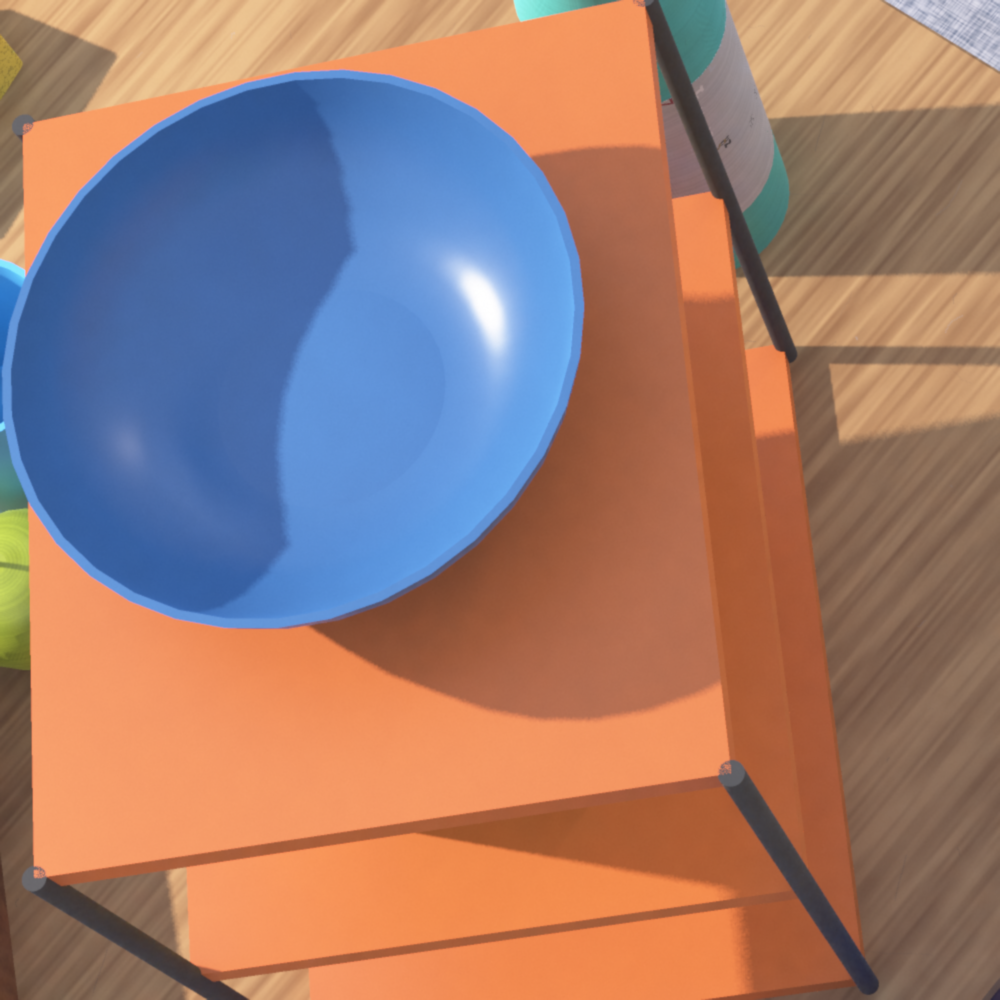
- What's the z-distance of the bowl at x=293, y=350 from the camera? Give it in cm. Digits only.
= 95.6
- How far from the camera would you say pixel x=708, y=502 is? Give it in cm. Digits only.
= 105.8
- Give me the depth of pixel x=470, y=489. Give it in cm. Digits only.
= 91.2
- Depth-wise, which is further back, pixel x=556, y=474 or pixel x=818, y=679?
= pixel x=818, y=679
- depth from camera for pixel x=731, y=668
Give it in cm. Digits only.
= 103.2
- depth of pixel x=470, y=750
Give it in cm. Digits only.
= 89.4
